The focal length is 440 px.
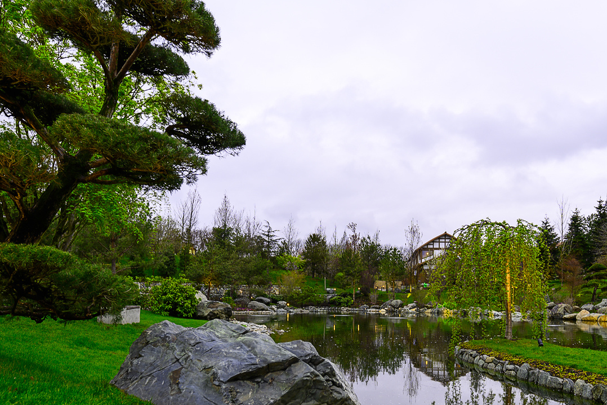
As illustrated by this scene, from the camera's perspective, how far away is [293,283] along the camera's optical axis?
48.7 meters

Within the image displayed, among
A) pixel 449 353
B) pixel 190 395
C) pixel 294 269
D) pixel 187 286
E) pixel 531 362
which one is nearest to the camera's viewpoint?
pixel 190 395

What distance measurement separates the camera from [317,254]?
57476 millimetres

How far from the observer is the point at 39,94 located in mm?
7563

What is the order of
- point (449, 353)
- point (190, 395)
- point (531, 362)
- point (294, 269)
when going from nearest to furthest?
point (190, 395)
point (531, 362)
point (449, 353)
point (294, 269)

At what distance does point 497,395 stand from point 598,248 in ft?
173

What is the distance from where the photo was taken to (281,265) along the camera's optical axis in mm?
61722

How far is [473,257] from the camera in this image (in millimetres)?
17774

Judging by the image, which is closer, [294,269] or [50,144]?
[50,144]

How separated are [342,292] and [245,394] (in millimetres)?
49772

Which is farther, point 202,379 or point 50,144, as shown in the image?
point 50,144

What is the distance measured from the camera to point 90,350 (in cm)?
1203

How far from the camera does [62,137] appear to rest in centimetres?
675

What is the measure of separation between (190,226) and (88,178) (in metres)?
58.5

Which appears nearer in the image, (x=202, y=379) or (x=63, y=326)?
(x=202, y=379)

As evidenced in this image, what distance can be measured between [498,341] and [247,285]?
32.4 meters

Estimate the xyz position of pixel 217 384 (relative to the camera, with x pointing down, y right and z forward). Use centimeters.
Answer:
(262, -122, 598)

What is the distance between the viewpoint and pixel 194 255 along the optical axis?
4613cm

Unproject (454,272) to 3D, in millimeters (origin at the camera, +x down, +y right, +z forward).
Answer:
(3152, 6587, 18434)

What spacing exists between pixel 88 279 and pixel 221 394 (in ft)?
8.29

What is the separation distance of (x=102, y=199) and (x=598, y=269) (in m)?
49.4

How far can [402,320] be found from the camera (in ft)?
119

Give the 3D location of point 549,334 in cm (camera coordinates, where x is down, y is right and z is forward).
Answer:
(769, 1419, 2345)
